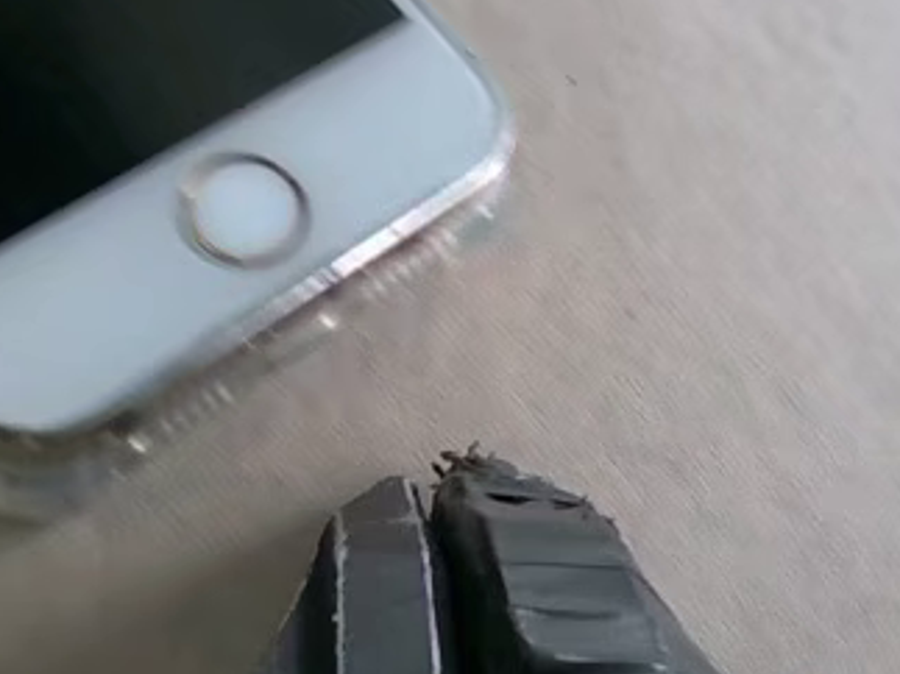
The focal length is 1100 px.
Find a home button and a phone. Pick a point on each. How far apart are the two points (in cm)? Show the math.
Home button: at (241, 199), depth: about 9.5 cm
Phone: at (48, 190), depth: about 9.2 cm
Difference across the image: about 1.6 cm
Depth difference = 9.5 - 9.2 = 0.3 cm
Distance = sqrt(difference across the image^2 + depth difference^2) = sqrt(1.6^2 + 0.3^2) = 1.6 cm
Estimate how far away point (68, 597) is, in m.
0.094
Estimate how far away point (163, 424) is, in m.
0.098
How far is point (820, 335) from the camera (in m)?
0.125
